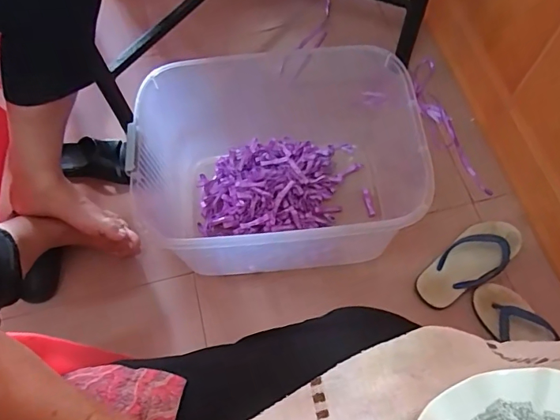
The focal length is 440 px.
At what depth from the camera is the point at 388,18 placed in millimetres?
1109

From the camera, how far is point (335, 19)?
44.76 inches

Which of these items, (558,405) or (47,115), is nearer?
(558,405)

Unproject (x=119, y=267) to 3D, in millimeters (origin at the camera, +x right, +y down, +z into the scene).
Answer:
(-320, 115, 875)

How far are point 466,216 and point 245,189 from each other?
1.493ft

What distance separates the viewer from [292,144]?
970mm

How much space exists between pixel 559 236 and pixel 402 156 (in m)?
0.331

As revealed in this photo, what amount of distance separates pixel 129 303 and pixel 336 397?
24.18 inches

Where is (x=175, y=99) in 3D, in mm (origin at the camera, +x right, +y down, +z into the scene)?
(-195, -205, 838)

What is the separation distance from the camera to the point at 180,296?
885mm

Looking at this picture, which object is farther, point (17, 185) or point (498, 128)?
point (498, 128)

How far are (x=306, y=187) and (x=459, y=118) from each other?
0.410m

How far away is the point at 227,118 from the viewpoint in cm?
93.0

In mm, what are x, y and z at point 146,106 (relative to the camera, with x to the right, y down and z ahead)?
(-242, -186, 810)

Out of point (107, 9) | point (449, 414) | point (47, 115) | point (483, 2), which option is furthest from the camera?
point (107, 9)

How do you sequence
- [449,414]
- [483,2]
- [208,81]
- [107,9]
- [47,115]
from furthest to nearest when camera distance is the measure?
[107,9]
[483,2]
[208,81]
[47,115]
[449,414]

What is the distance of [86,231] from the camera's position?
0.794 m

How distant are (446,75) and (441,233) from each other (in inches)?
15.46

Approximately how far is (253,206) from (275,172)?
0.087 meters

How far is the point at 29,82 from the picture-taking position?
727mm

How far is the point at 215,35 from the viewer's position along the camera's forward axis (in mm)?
1195

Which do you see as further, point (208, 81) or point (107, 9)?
point (107, 9)

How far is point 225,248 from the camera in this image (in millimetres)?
650
